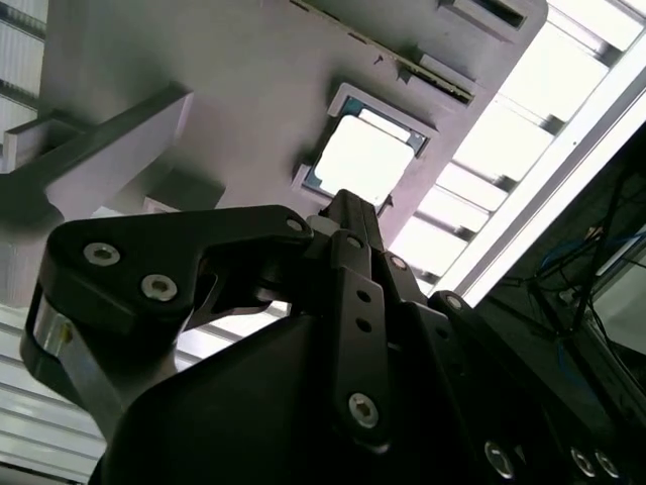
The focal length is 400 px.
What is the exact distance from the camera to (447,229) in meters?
0.258

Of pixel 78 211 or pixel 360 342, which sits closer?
pixel 360 342

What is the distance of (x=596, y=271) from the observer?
0.987m

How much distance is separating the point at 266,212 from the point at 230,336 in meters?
0.223

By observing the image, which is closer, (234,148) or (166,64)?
(166,64)

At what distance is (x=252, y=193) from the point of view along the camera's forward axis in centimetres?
24.1

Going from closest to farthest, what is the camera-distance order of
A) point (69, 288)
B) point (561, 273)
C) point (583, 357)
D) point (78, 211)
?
1. point (69, 288)
2. point (78, 211)
3. point (583, 357)
4. point (561, 273)

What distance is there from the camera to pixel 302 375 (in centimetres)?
7.5

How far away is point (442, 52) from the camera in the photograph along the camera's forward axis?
0.196 meters

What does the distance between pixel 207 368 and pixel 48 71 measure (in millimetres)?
219

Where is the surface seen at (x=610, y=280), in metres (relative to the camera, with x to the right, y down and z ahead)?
(0.813, 0.116, 1.114)

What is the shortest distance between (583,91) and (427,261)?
13.0 cm

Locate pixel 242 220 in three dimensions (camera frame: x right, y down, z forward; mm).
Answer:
(-21, -5, 108)

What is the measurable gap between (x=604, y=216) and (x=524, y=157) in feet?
3.777

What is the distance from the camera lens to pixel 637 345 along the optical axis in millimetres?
1245

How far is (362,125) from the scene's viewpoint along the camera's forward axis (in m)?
0.202

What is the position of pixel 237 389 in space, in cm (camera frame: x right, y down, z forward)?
(-1.4, 2.5, 6.6)

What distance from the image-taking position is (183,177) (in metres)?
0.232

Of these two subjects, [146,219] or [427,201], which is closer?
[146,219]

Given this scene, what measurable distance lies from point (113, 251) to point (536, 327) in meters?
1.130

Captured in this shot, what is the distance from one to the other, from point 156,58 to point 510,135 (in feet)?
0.638

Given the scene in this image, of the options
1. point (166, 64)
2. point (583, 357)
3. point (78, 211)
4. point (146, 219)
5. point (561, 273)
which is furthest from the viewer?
point (561, 273)

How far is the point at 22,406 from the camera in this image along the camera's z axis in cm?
36.9
